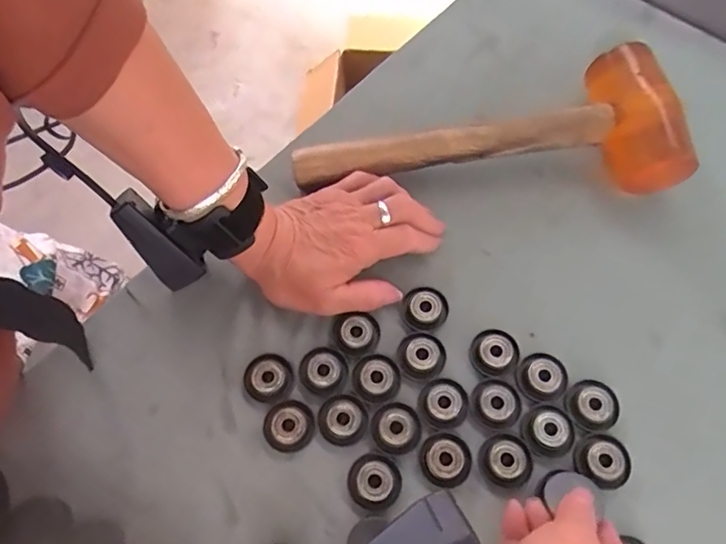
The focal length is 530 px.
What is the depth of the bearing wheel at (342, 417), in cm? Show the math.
Opposite edges: (342, 394), (342, 446)
Actual size ≈ 3.3 cm
Size in pixels = 446 - 394 = 52 px
Depth = focal length * actual size / size in pixels = 530 * 3.3 / 52 = 33.6 cm
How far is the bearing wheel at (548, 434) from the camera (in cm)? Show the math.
Opposite edges: (522, 432), (574, 432)
Actual size ≈ 3.3 cm
Size in pixels = 574 - 522 = 52 px
Depth = focal length * actual size / size in pixels = 530 * 3.3 / 52 = 33.6 cm
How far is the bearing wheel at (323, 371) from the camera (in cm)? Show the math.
Opposite edges: (299, 371), (347, 371)
Actual size ≈ 3.2 cm
Size in pixels = 347 - 299 = 48 px
Depth = focal length * actual size / size in pixels = 530 * 3.2 / 48 = 35.3 cm
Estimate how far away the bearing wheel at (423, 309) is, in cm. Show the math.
Opposite edges: (403, 309), (448, 309)
Actual size ≈ 3.2 cm
Size in pixels = 448 - 403 = 45 px
Depth = focal length * actual size / size in pixels = 530 * 3.2 / 45 = 37.7 cm
